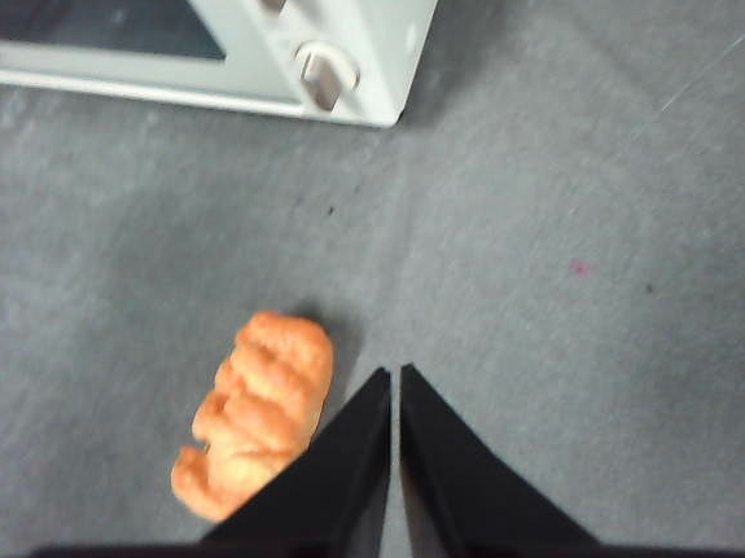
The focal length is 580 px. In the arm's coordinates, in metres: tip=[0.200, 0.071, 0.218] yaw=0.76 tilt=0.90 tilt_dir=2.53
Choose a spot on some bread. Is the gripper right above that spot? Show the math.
Bread: at (257, 421)
Spot straight below the gripper: (485, 491)
Offset right in the image ≈ -0.107 m
Offset up in the image ≈ 0.030 m
Image right, in the arm's axes = (cos(yaw), sin(yaw)) = (cos(0.76), sin(0.76)) = (0.725, 0.689)
Image up, in the arm's axes = (-sin(yaw), cos(yaw)) = (-0.689, 0.725)
Move = offset right × image right + offset up × image up = -0.107 × (0.725, 0.689) + 0.030 × (-0.689, 0.725) = (-0.098, -0.052) m
New position = tip + move = (0.200, 0.071) + (-0.098, -0.052) = (0.102, 0.019) m
Distance to move = √((-0.098)² + (-0.052)²) = 0.111 m
Lined up (within 0.02 m)? 0.111 ≥ 0.02, so no
